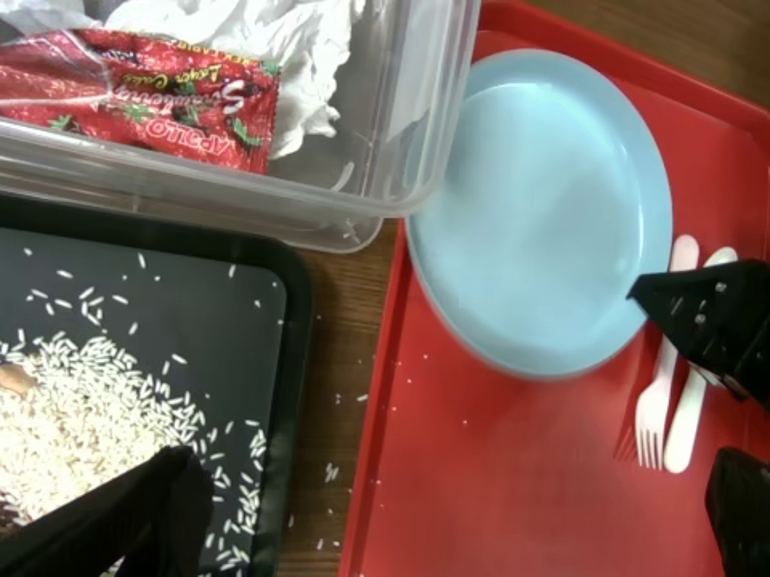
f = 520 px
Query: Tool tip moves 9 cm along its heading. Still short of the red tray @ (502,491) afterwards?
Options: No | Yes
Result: Yes
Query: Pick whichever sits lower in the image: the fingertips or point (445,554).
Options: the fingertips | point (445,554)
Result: point (445,554)
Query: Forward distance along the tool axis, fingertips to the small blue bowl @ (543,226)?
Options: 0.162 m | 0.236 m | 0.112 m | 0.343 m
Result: 0.236 m
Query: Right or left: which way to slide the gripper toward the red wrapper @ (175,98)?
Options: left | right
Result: left
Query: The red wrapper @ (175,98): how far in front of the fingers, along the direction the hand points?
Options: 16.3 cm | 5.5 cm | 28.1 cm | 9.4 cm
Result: 16.3 cm
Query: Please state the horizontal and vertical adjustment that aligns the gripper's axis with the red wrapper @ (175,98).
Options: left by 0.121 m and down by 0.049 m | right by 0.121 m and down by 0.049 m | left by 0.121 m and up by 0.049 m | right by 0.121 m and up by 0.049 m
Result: left by 0.121 m and up by 0.049 m
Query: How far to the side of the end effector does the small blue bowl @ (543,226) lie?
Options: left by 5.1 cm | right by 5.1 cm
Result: right by 5.1 cm
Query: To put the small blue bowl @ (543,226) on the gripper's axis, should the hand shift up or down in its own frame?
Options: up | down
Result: down
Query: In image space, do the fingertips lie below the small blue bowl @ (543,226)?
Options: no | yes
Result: yes
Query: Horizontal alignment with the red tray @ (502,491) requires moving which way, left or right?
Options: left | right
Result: right
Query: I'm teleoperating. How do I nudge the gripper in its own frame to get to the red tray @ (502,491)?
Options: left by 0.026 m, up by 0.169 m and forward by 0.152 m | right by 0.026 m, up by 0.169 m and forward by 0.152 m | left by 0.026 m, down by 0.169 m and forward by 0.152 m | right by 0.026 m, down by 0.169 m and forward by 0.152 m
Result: right by 0.026 m, down by 0.169 m and forward by 0.152 m
